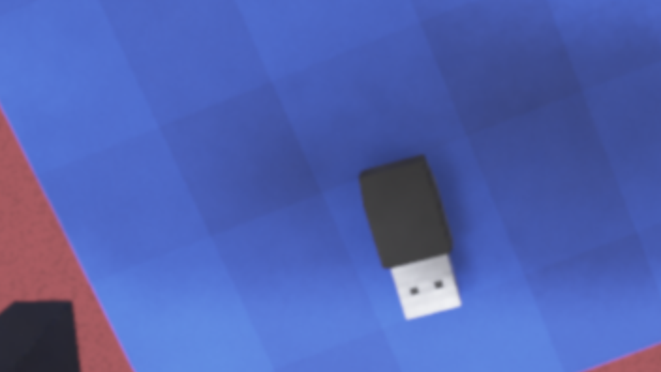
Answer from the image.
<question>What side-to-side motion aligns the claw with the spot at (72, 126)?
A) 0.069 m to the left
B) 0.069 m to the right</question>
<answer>A</answer>
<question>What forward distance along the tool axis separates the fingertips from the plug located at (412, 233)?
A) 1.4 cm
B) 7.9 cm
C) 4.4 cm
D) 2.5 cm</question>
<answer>C</answer>
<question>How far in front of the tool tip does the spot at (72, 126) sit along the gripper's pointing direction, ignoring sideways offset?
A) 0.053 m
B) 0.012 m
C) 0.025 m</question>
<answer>A</answer>
